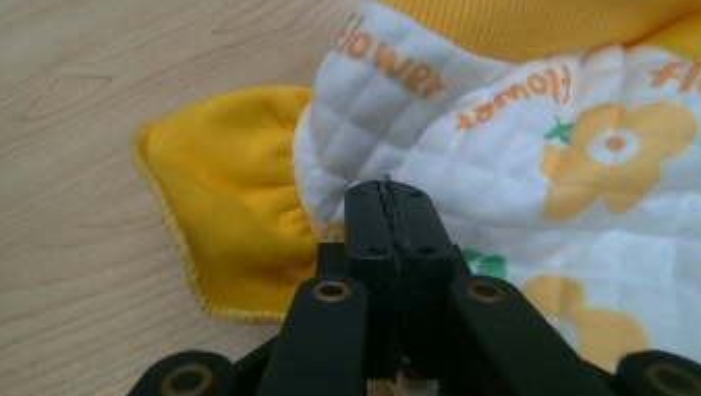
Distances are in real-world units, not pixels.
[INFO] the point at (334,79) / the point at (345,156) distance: 17 mm
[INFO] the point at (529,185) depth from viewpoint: 98 mm
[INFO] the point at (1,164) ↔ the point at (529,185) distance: 149 mm
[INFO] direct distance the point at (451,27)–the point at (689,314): 73 mm
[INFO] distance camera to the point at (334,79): 93 mm
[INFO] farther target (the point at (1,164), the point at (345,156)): the point at (1,164)
